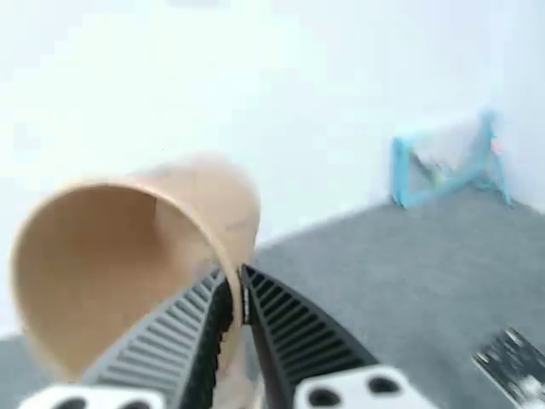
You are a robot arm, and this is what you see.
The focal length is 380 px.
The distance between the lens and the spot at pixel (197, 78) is 439 mm.
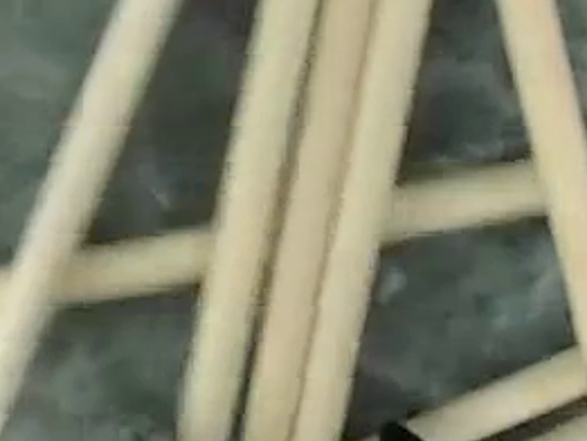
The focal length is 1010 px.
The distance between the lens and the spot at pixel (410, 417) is 123 mm.
